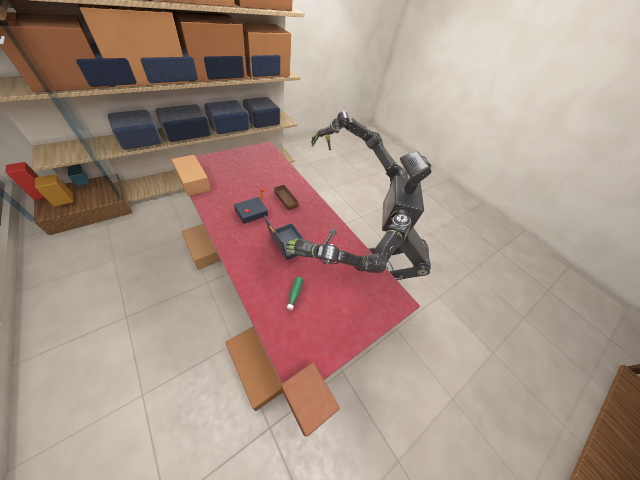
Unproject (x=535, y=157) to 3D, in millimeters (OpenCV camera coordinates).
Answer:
(2539, -972, 2800)

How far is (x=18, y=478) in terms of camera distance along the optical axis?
4.115ft

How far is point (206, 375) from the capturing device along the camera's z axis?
5.429ft

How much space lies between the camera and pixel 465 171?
3.503 metres

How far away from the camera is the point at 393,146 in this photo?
13.457ft

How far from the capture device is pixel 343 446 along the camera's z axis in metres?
1.519

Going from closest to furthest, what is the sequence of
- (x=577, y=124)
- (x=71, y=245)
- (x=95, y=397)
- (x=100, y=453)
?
1. (x=100, y=453)
2. (x=95, y=397)
3. (x=71, y=245)
4. (x=577, y=124)

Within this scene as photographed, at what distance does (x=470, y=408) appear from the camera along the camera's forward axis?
5.756 feet

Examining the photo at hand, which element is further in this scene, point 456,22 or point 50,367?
point 456,22

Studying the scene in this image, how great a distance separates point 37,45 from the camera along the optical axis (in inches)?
58.76

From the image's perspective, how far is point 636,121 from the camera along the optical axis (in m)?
2.140

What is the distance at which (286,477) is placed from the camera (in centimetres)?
139.6

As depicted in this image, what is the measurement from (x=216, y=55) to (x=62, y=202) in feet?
6.127

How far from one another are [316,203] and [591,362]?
2.817 m

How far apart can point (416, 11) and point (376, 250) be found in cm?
395.8

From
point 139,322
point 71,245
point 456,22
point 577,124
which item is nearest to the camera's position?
point 139,322

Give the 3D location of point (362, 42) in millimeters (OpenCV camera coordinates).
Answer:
(608, -2827, 3401)

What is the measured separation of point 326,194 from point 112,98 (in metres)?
2.237

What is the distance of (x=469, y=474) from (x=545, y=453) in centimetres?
61.9

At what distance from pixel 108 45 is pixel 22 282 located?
191.0 centimetres

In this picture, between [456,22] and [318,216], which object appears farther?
[456,22]

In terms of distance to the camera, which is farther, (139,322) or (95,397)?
(139,322)

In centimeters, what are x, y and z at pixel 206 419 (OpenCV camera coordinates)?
(-72.0, 113.9, 150.8)
